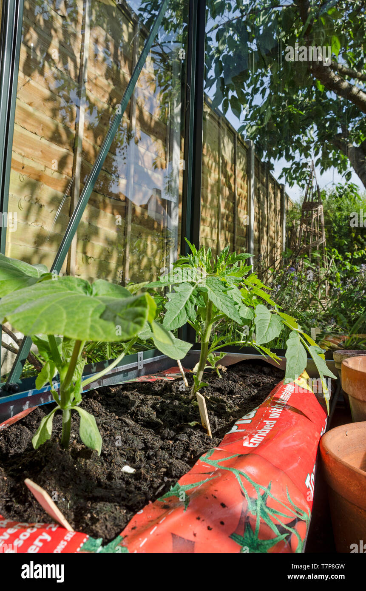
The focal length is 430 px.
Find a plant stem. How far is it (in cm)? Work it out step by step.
Position in the image: (204, 347)
Edge pixels: (192, 398), (211, 302)
Size in the image = √((211 − 192)² + (398 − 302)²) = 98 px
True size ≈ 16.1 cm
Distance = focal length × true size / size in the image = 430 × 16.1 / 98 = 70.6 cm
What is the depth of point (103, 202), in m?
0.964
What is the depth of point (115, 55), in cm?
100.2
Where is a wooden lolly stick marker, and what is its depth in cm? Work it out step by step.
Position in the image: (48, 504)
Edge pixels: (26, 478), (71, 530)
Size in the image = √((71 − 26)² + (530 − 478)²) = 69 px
True size ≈ 6.3 cm
Distance = focal length × true size / size in the image = 430 × 6.3 / 69 = 39.3 cm
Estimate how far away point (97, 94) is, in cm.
93.6
